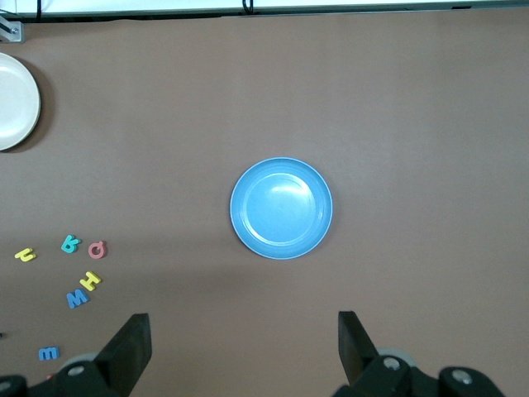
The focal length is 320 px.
Find the true width of the blue plate at x=282, y=200.
A: 196 millimeters B: 389 millimeters
Answer: A
What distance is the blue letter at x=76, y=299 from the camera at?
A: 654 millimeters B: 413 millimeters
Answer: A
